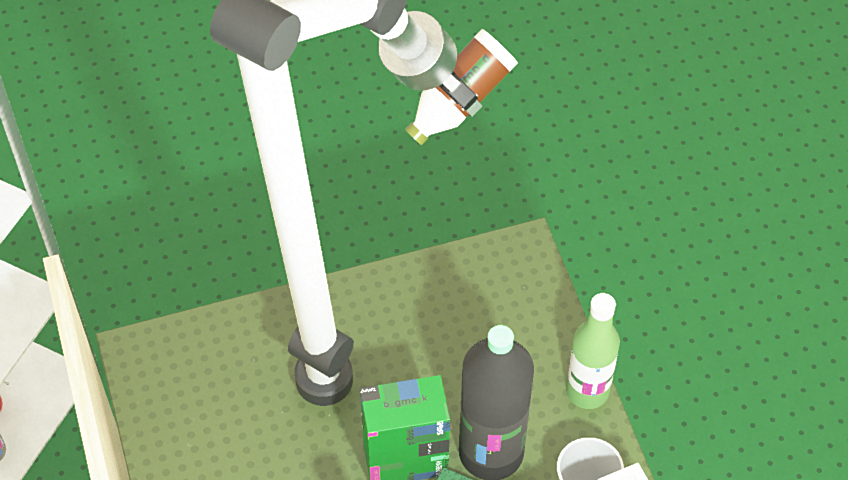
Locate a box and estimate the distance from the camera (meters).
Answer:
[405, 429], 2.079 meters

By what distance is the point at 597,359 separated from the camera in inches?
84.81

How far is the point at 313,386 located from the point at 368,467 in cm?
13.9

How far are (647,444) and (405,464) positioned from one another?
0.950 metres

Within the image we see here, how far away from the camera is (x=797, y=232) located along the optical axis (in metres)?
3.258

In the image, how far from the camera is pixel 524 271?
2390mm

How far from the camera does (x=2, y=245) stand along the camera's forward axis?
3238 mm

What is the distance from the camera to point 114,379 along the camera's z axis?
2294mm

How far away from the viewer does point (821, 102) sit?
3431 millimetres

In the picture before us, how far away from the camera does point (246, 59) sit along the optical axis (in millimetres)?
1612

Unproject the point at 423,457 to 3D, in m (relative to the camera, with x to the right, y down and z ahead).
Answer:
(-0.001, 0.282, 2.157)

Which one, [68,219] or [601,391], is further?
[68,219]

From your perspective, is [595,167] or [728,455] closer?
[728,455]

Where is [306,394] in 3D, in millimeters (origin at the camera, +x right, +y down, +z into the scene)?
(-159, 209, 2255)

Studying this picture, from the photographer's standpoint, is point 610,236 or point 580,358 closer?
point 580,358

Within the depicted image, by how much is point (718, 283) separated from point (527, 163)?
0.454 metres

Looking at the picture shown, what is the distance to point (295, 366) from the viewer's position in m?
2.270

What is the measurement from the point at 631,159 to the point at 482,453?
1325mm
